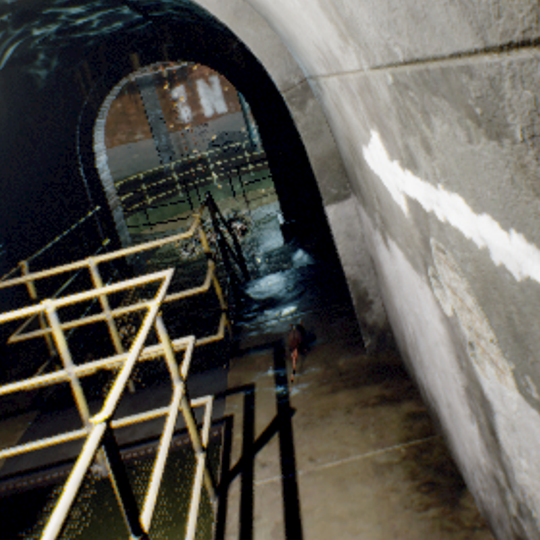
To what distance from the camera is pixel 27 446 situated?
15.3ft

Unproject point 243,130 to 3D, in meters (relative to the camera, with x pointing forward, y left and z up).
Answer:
(26.07, 1.13, 6.19)

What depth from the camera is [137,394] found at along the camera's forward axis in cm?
566

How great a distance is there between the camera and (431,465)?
3695 mm

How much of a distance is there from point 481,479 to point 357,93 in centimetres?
180

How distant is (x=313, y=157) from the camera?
15.2ft

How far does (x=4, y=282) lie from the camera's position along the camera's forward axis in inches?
215

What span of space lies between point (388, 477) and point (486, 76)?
307 cm

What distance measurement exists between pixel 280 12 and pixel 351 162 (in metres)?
1.13

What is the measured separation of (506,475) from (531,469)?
0.43 meters

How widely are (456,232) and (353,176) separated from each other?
2319 millimetres

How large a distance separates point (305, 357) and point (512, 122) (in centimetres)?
446

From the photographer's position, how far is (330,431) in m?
4.28

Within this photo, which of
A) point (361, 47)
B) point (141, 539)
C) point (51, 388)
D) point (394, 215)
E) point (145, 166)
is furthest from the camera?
point (145, 166)

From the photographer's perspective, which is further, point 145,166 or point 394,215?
point 145,166

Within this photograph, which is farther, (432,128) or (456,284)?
(456,284)

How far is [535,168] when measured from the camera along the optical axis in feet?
3.40

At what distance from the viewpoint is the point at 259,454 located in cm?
427

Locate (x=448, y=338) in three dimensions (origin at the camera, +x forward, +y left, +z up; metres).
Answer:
(2.64, -0.74, -0.26)

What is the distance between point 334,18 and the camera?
1977mm

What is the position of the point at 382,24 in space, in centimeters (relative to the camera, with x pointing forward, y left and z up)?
(146, -28, 62)

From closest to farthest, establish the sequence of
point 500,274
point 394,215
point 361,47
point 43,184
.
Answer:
point 500,274 → point 361,47 → point 394,215 → point 43,184

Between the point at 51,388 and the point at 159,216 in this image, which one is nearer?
the point at 51,388
